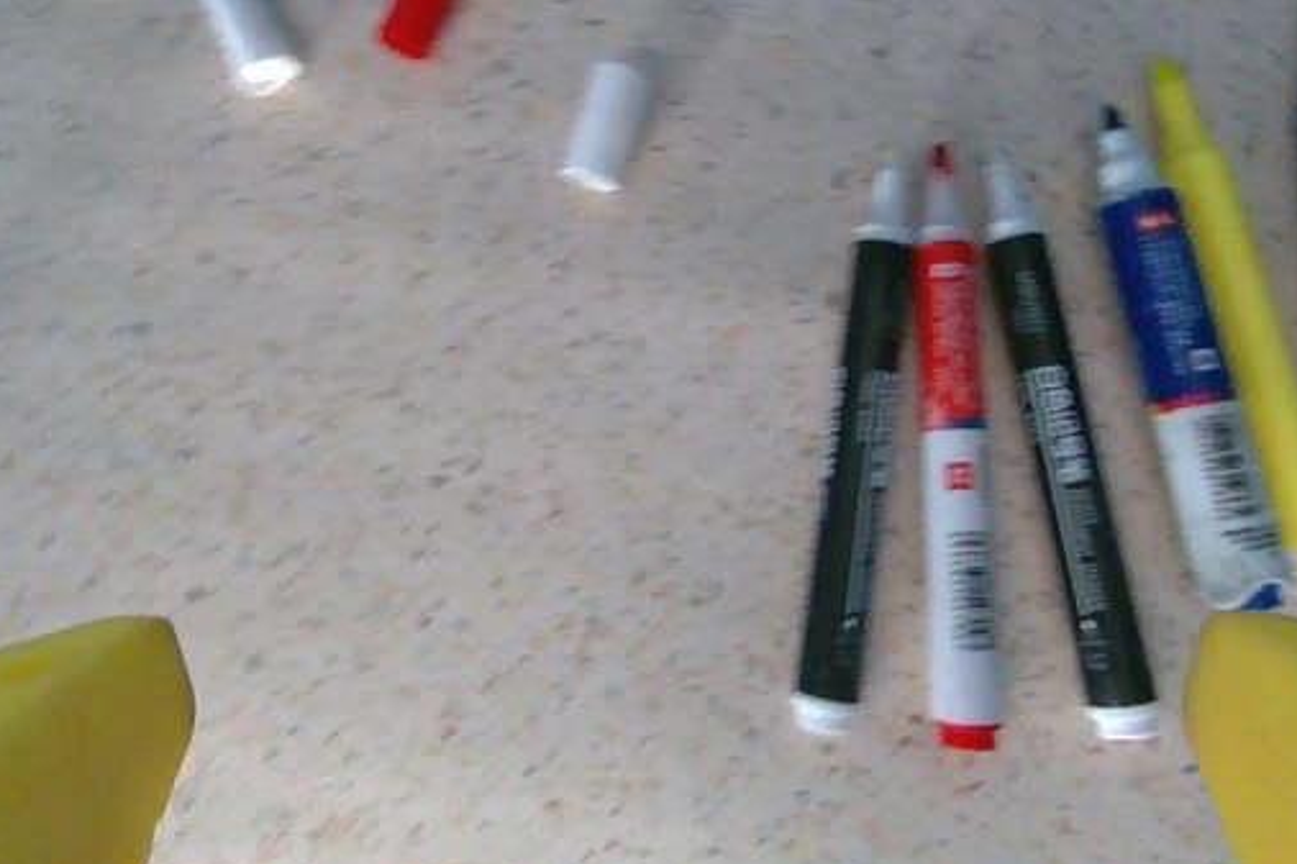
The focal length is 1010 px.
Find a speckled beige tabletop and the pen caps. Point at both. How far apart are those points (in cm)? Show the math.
Speckled beige tabletop: pixel (362, 439), depth ≈ 26.2 cm
Pen caps: pixel (249, 32), depth ≈ 28.0 cm
Gap in the image plane ≈ 11.8 cm
Depth gap = 28.0 - 26.2 = 1.8 cm
Straight-line distance = √(gap in the image plane² + depth gap²) = √(11.8² + 1.8²) = 11.9 cm
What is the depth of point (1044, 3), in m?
0.262
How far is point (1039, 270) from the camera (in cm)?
23.4
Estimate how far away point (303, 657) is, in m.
0.252
